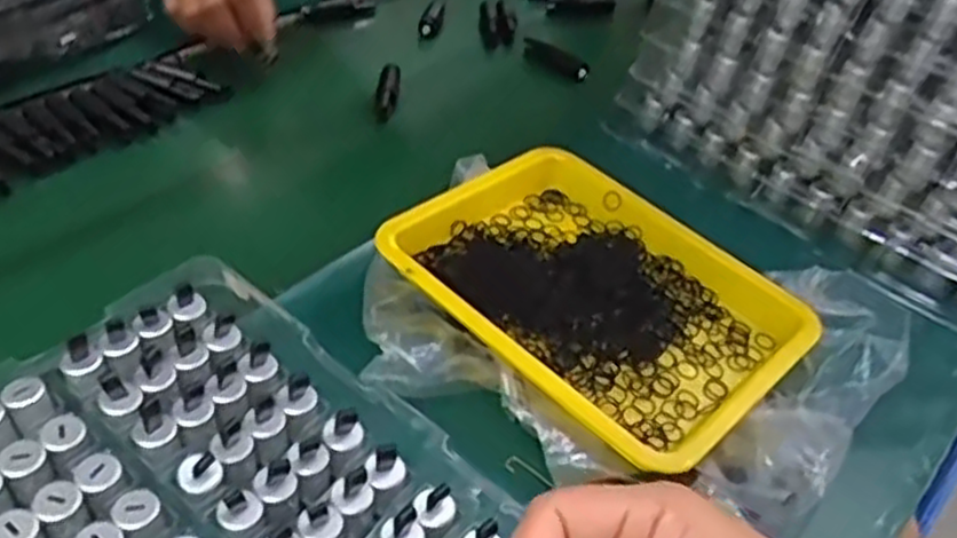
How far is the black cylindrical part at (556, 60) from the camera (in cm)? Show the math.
Endpoints: (523, 41), (589, 72)
Actual size ≈ 6.8 cm
Size in the image = √((589 − 523)² + (72 − 41)²) = 73 px
Focal length ≈ 840 px
Distance from the camera = focal length × actual size / size in the image = 840 × 6.8 / 73 = 78.2 cm
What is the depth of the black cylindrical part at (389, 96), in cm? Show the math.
Endpoints: (394, 63), (380, 122)
Actual size ≈ 5.1 cm
Size in the image = √((394 − 380)² + (122 − 63)²) = 61 px
Distance from the camera = focal length × actual size / size in the image = 840 × 5.1 / 61 = 70.2 cm
